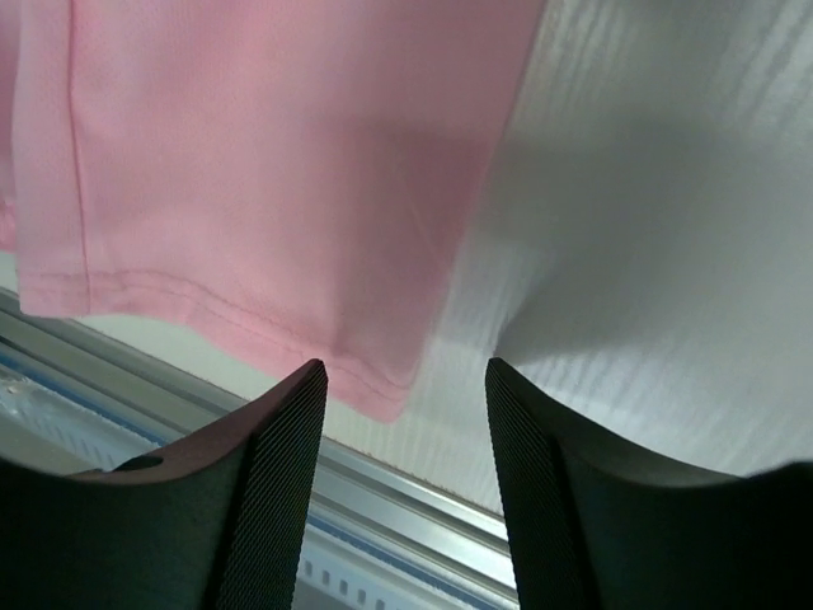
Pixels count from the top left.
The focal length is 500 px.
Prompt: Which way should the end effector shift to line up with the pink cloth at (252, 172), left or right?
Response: left

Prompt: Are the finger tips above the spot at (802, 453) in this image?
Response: yes

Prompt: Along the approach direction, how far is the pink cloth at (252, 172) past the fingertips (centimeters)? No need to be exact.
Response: 4

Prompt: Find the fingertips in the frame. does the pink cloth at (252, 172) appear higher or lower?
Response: higher

